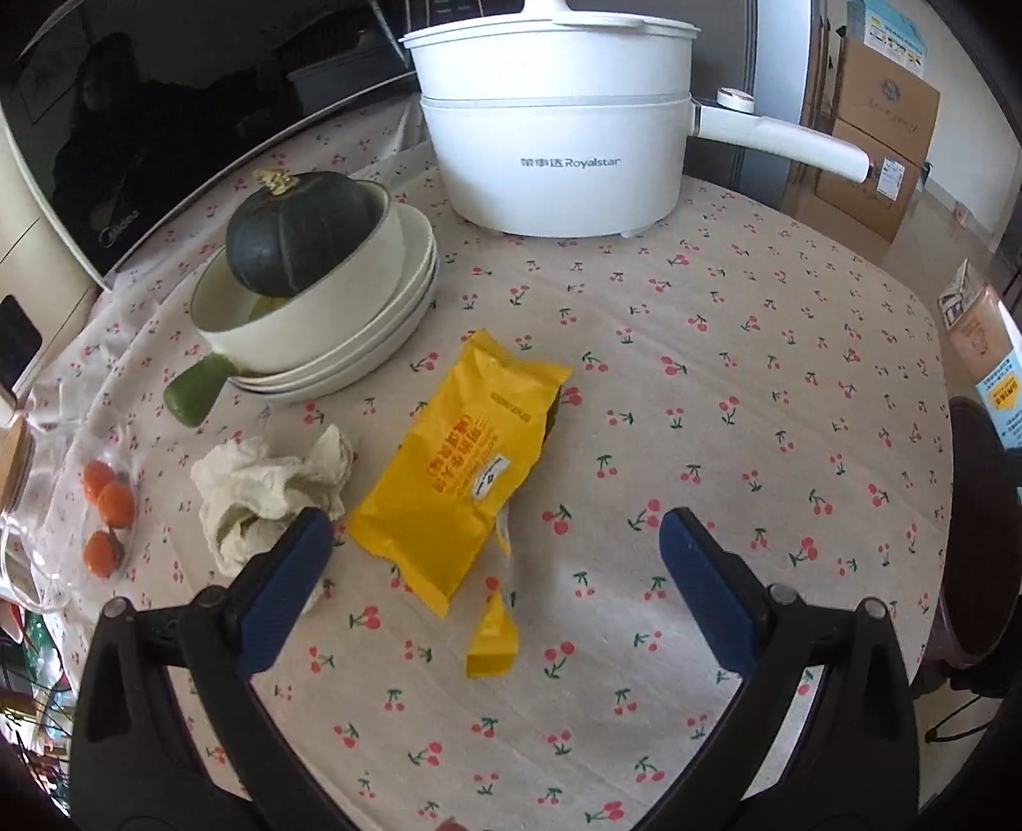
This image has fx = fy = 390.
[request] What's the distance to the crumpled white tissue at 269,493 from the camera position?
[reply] 15.3 centimetres
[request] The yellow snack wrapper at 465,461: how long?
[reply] 11.0 centimetres
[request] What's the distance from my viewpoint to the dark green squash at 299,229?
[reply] 18.2 centimetres
